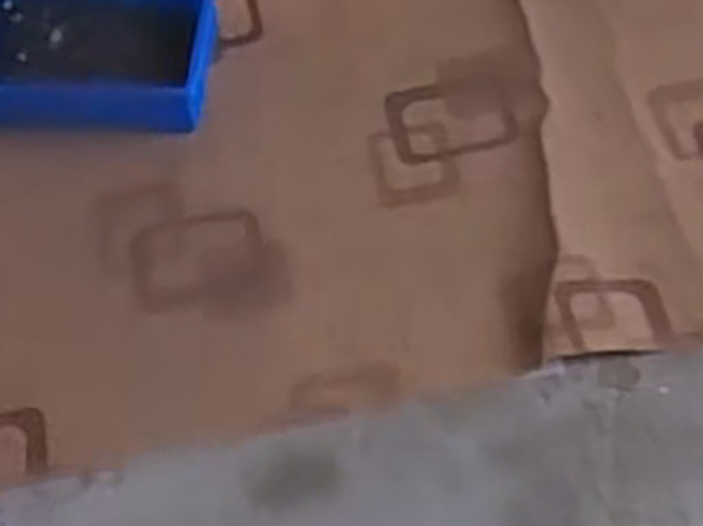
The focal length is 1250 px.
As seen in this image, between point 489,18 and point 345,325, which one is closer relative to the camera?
point 345,325

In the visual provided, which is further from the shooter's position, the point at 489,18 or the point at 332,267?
the point at 489,18

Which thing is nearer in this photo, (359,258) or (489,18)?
(359,258)

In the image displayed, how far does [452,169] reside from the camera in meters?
1.687

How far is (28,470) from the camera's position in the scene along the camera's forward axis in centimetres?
151.1

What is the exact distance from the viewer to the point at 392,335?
1554mm

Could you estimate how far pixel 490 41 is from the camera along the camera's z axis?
1826mm

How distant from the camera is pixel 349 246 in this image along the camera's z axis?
64.31 inches

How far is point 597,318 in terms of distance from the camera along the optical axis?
1.543 meters

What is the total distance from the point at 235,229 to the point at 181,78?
236 millimetres

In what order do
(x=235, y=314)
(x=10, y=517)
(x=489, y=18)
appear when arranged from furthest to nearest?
(x=489, y=18), (x=235, y=314), (x=10, y=517)

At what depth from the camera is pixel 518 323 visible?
5.079ft

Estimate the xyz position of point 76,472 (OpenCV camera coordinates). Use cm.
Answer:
(-33.7, 25.7, 151.1)

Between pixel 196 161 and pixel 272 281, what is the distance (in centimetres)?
21.2

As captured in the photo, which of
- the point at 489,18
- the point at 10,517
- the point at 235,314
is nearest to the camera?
the point at 10,517

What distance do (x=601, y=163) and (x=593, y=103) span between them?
0.314 ft

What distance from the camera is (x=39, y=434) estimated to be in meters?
1.542

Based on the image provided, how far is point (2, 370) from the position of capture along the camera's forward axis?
159.0 centimetres

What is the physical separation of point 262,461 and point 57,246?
0.432 meters

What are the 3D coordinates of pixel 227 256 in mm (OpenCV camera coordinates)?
(-164, -9, 1655)

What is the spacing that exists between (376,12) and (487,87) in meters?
0.227

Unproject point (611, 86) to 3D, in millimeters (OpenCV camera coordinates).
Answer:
(362, -246, 1765)

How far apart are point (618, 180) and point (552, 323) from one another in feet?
0.815
